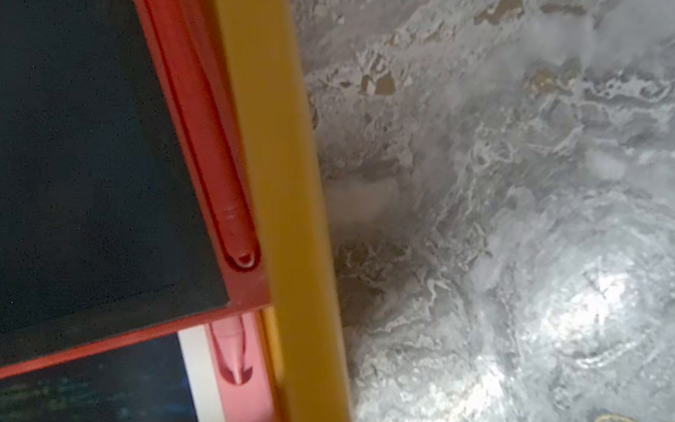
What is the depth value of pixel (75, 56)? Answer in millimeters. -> approximately 121 mm
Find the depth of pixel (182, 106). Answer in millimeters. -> approximately 119 mm
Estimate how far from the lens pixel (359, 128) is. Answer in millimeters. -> approximately 127 mm
